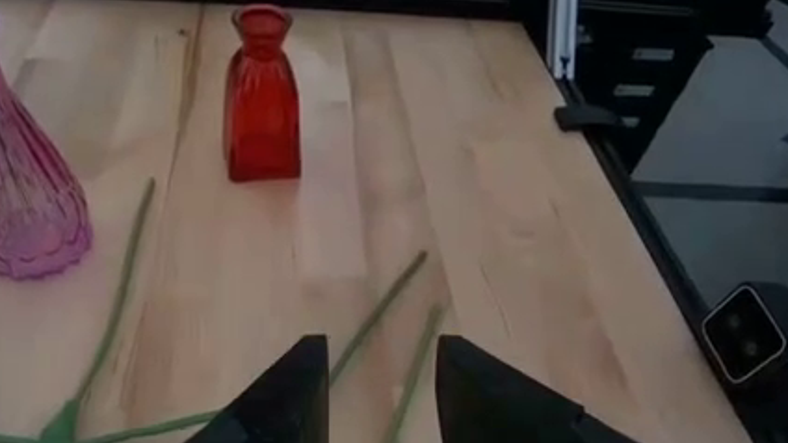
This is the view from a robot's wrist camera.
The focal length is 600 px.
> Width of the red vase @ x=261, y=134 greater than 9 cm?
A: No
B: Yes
A
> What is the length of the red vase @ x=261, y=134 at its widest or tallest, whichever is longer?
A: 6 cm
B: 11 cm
B
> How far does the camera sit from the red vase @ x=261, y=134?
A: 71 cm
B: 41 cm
B
